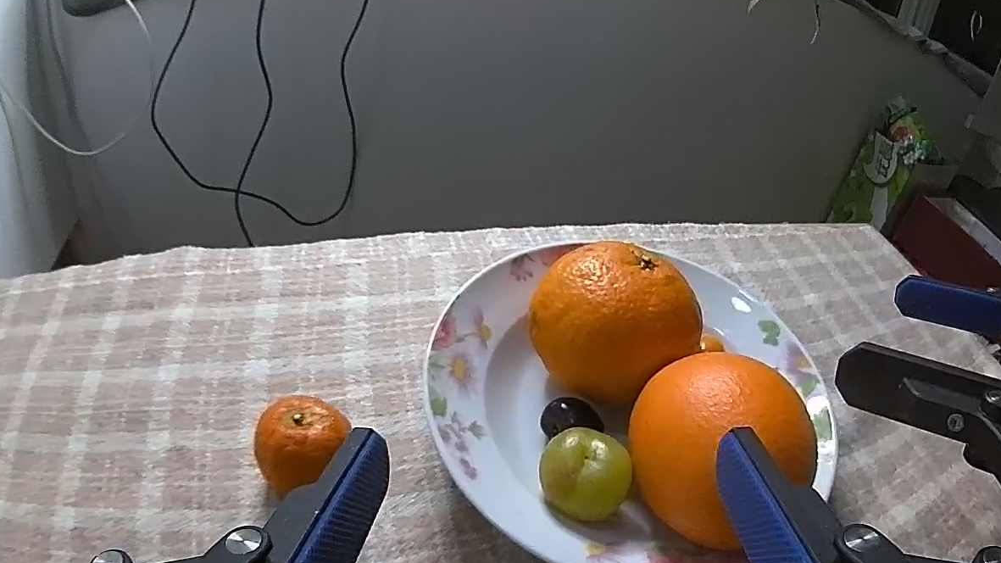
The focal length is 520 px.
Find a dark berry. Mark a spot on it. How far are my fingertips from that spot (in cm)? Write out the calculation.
Where the fingertips would meet: pixel (551, 431), depth ≈ 13.1 cm
Dark berry: pixel (568, 415), depth ≈ 20.0 cm
Ahead = object depth - fingertip depth = 20.0 - 13.1 = 6.9 cm
Right of the fingertips ≈ 0.6 cm
Down from the fingertips ≈ 1.2 cm
Straight-line distance = sqrt(ahead^2 + right^2 + down^2) = sqrt(6.9^2 + 0.6^2 + 1.2^2) = 7.0 cm
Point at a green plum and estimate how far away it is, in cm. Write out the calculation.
Pixel: (586, 475)
Edge pixels: (539, 474), (632, 474)
Span in the image = 632 - 539 = 93 px
Actual span ≈ 3.2 cm
Depth = focal length * actual span / span in the image = 520 * 3.2 / 93 = 17.9 cm
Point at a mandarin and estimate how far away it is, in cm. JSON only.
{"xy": [297, 441], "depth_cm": 15.9}
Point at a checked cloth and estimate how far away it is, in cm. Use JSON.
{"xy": [140, 343], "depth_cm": 20.4}
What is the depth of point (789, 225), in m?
0.402
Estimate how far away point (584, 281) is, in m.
0.204
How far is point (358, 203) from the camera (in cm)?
58.3
